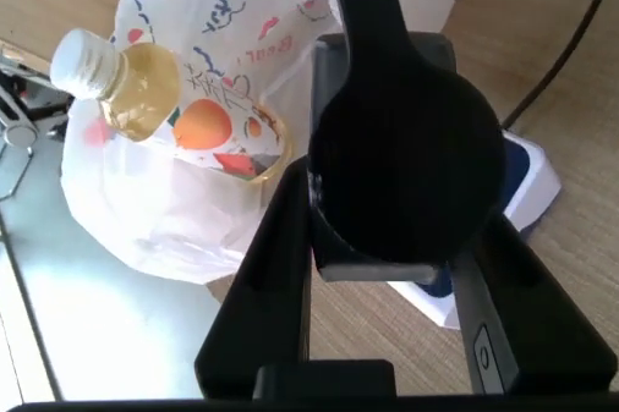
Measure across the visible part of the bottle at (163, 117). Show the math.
Real size ~ 5.3 cm
Edges: (149, 141), (191, 73)
Size in pixels = sqrt((191 - 149)**2 + (141 - 73)**2) = 80 px
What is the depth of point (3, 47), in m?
0.524
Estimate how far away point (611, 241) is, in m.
0.196
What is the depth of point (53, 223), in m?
2.102
